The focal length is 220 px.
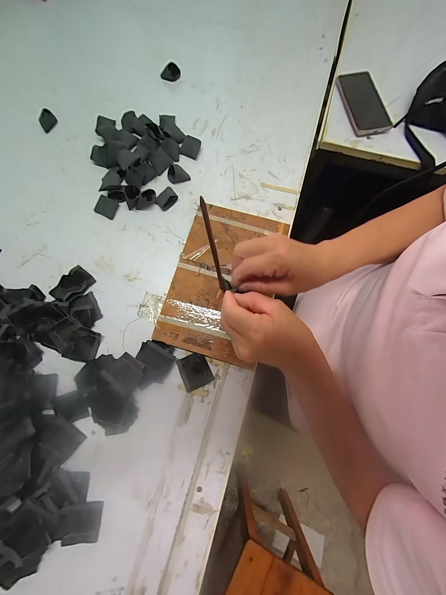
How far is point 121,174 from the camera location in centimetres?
43.7

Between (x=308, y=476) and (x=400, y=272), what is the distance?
46.36 inches

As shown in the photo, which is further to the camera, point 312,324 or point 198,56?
point 198,56

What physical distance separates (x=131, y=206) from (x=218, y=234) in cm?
18.3

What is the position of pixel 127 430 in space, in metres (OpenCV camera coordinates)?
(-0.151, 0.209, 0.341)

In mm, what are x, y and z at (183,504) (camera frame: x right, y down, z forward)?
(-58, 305, 319)

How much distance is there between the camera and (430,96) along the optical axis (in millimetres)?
446

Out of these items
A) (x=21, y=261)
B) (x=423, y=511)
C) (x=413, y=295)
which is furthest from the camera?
(x=21, y=261)

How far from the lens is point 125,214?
43.1cm

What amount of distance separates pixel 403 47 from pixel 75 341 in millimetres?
1535

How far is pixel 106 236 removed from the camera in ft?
1.374

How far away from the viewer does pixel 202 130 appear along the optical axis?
0.468 metres

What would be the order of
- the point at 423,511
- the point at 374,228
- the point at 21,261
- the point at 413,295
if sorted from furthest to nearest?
the point at 21,261
the point at 374,228
the point at 413,295
the point at 423,511

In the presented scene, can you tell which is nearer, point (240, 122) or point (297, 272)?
point (297, 272)

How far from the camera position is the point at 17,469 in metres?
0.294

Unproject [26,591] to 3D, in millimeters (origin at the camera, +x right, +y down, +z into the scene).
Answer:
(-269, 401, 295)

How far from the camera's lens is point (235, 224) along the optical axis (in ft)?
1.343

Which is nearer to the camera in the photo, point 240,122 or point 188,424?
point 188,424

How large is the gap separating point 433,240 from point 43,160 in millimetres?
685

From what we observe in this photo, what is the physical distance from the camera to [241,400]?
0.349 m

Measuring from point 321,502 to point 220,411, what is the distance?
1.058 m

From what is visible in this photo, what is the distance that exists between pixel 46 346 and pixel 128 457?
9.04 inches

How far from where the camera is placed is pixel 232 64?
725mm
